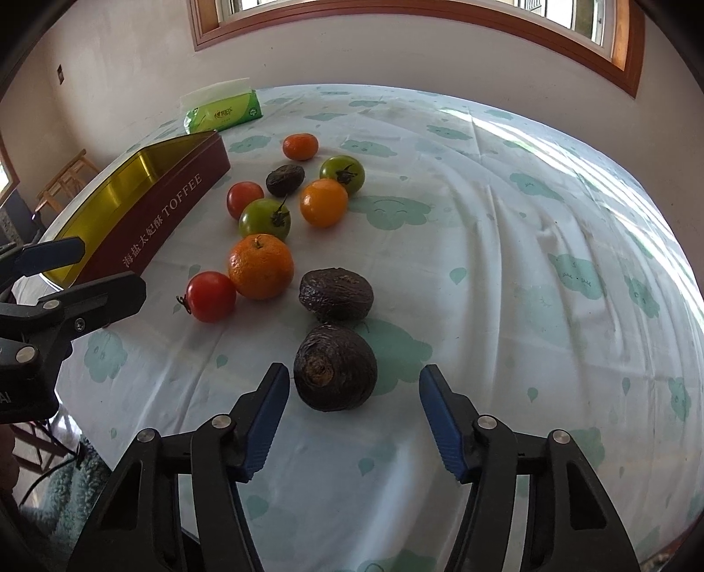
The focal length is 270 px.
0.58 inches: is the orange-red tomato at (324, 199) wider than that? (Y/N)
Y
